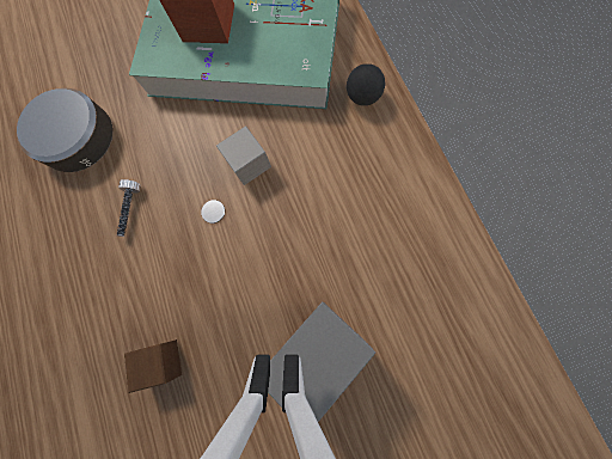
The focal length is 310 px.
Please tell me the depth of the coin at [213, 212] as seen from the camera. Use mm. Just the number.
322
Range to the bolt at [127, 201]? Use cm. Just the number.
32.0
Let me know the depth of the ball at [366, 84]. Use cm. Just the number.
30.5
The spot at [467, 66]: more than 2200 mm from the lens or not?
No
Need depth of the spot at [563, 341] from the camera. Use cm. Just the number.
100.2
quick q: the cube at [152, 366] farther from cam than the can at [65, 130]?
No
